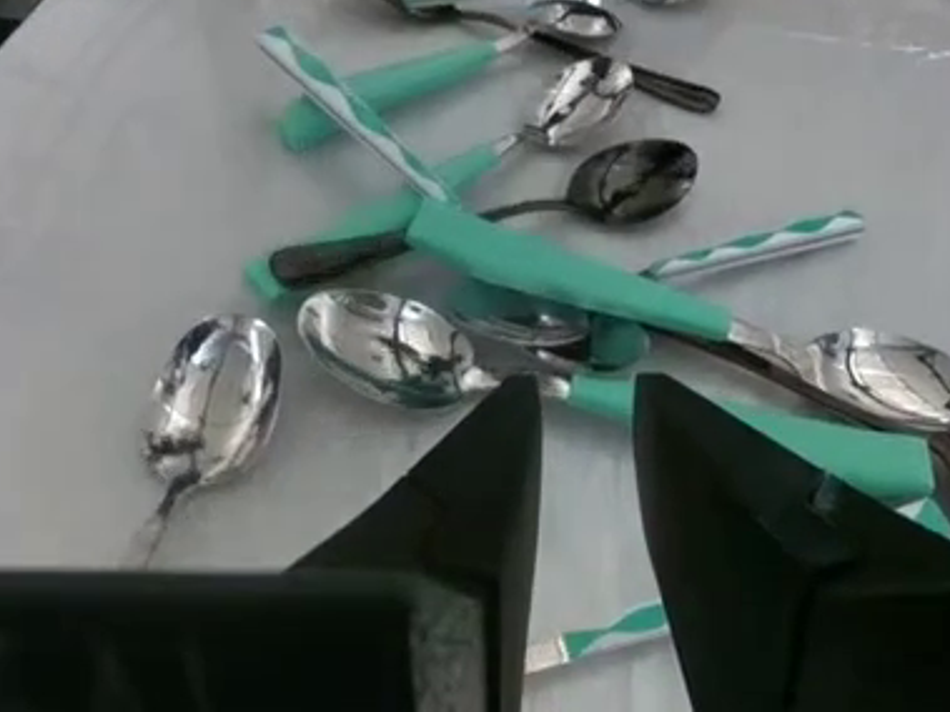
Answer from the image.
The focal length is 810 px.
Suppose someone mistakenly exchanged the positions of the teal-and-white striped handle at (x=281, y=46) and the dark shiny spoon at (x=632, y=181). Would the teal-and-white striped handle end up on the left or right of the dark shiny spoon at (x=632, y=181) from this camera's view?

right

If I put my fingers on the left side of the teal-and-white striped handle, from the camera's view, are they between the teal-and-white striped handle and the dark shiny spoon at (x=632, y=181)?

no

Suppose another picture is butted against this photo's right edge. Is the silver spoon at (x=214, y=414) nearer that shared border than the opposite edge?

no

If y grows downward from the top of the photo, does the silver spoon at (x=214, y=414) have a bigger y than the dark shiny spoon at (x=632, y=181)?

yes

